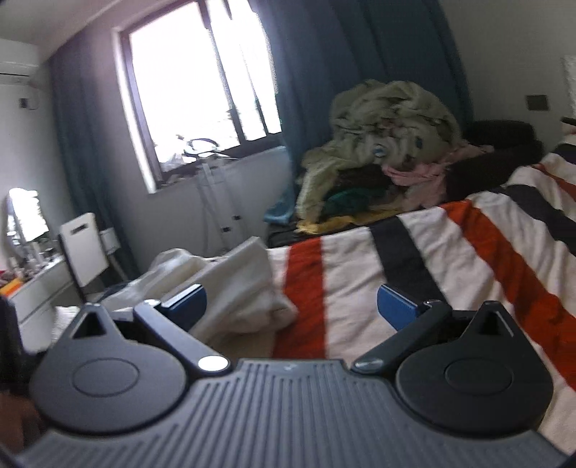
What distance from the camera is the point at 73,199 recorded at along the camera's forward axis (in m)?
1.56

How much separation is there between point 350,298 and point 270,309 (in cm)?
14.1

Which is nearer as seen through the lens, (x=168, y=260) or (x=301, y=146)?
(x=168, y=260)

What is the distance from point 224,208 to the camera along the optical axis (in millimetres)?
1667

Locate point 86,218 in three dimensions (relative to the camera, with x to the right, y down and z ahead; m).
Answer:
(-1.167, -0.010, 1.194)

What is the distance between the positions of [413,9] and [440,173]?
3.952 ft

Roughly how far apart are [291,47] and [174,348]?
1.72m

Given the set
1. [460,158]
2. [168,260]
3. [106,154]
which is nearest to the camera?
[168,260]

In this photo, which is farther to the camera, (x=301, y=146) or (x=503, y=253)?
(x=301, y=146)

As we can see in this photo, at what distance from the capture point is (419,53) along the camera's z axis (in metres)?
1.35

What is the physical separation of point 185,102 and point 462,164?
1.78m

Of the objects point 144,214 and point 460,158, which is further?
point 144,214

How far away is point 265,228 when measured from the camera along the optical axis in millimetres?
1745

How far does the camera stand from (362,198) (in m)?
1.24

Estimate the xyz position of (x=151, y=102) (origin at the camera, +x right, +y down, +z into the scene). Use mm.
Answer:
(-1069, -897, 1690)

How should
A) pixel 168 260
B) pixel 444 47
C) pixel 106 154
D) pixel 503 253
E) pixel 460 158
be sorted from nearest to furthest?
pixel 503 253, pixel 168 260, pixel 460 158, pixel 444 47, pixel 106 154

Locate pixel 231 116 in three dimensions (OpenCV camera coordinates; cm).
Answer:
(-42.2, -72.3, 173.4)

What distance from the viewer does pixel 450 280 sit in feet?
1.33

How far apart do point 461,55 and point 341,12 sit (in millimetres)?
849

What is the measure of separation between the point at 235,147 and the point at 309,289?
1.47m

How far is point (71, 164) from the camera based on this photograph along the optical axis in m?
1.46

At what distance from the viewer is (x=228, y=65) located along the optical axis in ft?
5.34

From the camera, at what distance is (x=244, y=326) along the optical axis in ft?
1.33
